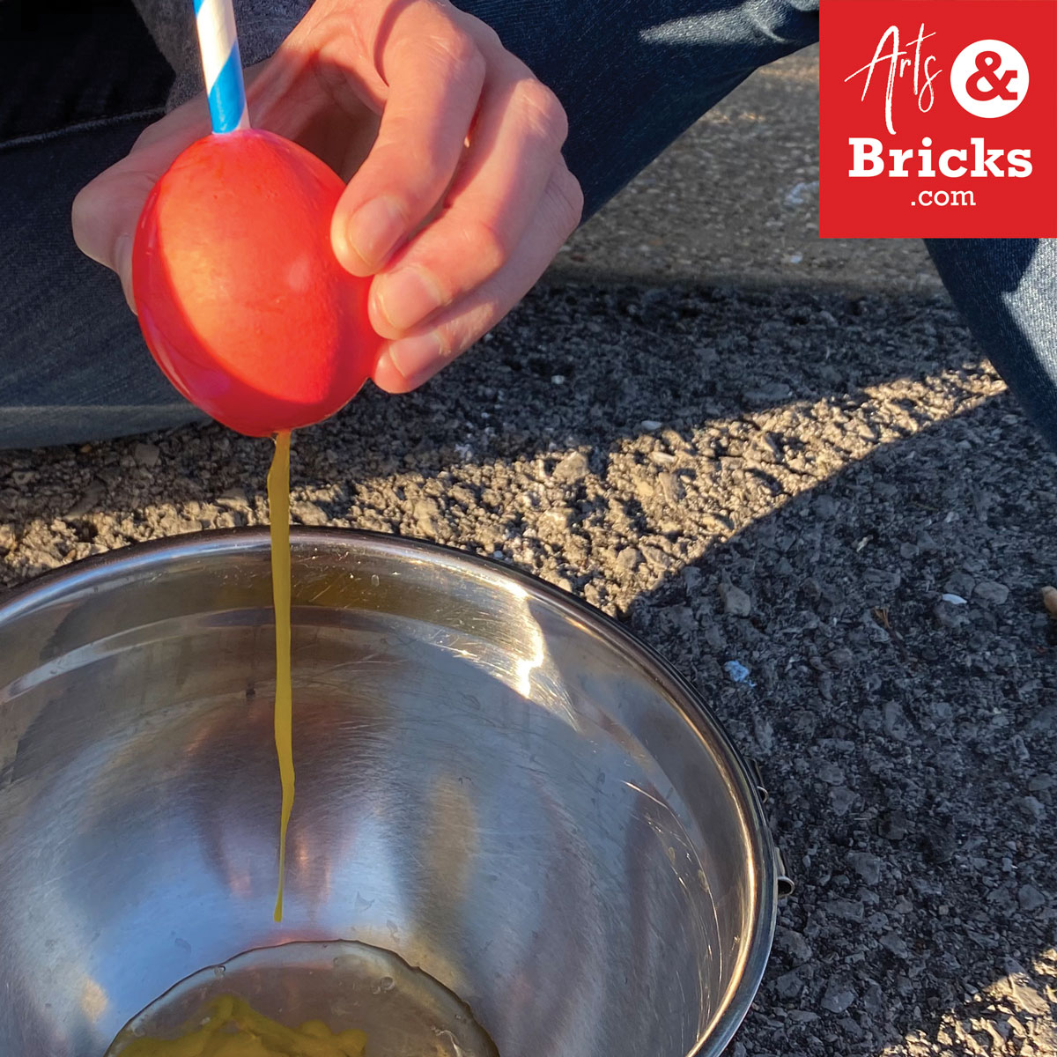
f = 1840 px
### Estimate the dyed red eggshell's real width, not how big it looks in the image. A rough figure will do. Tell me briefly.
Probably around 4 cm.

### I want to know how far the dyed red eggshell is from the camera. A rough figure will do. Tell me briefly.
Somewhere near 33 cm.

